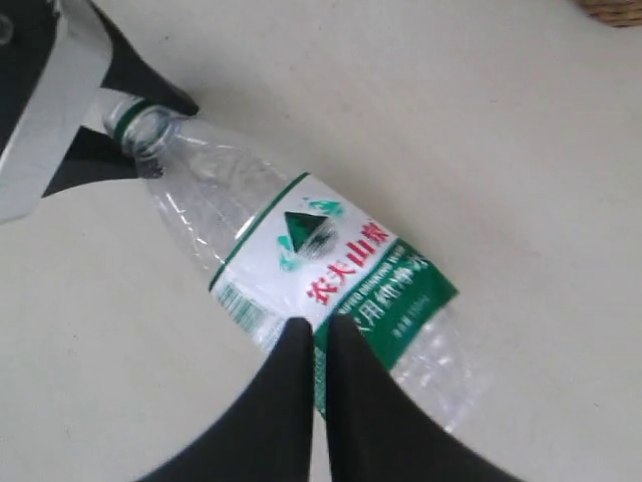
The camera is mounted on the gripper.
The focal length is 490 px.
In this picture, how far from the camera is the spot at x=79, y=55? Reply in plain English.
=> About 15.0 cm from the camera.
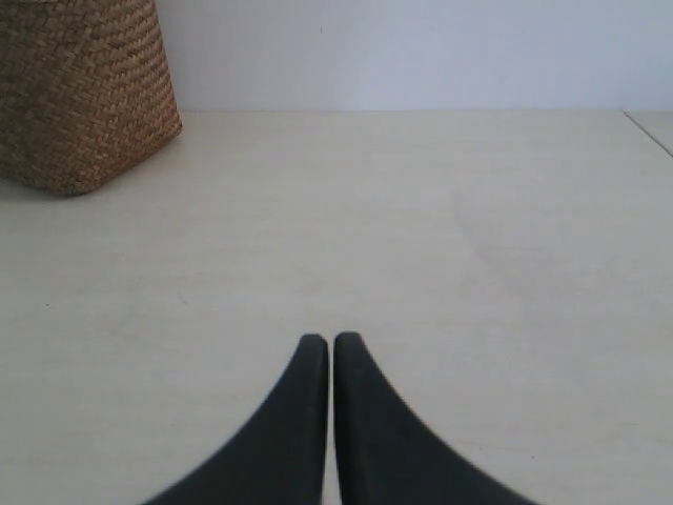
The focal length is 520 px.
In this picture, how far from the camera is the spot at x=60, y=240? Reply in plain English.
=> About 44.1 cm from the camera.
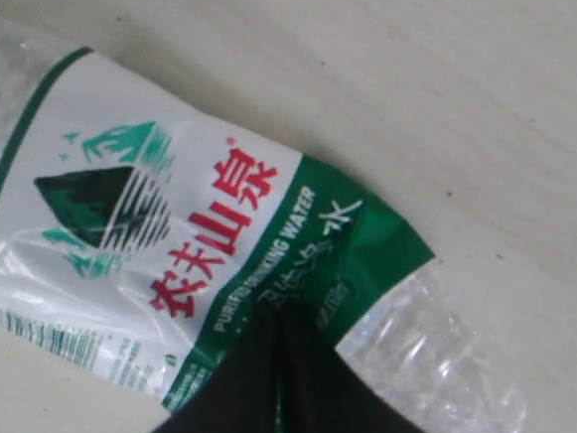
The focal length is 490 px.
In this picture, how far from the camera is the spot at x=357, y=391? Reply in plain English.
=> About 7.8 cm from the camera.
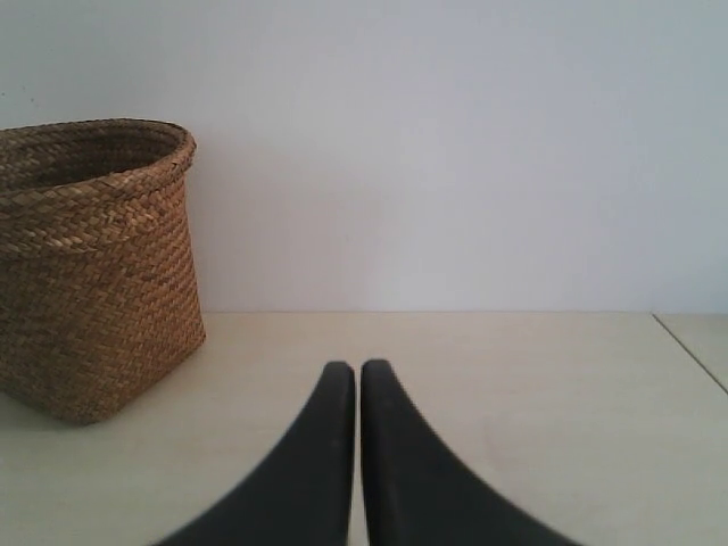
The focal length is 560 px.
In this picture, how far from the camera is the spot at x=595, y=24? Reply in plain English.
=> About 55.3 cm from the camera.
